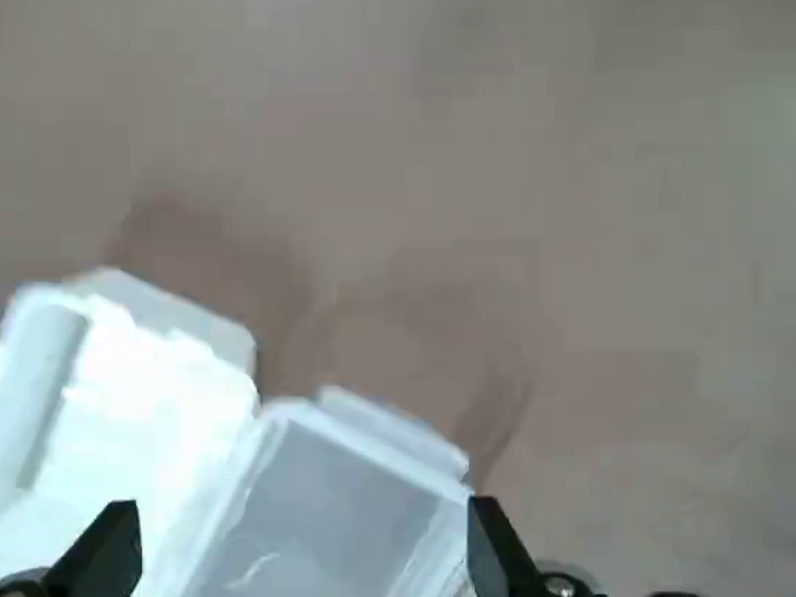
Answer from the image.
gripper has to go left to reach the white preservation box at (303, 520)?
Options: Yes | No
Answer: Yes
Determine the axial distance between the fingertips and the white preservation box at (303, 520).
Options: 15 centimetres | 7 centimetres | 31 centimetres | 4 centimetres
Answer: 31 centimetres
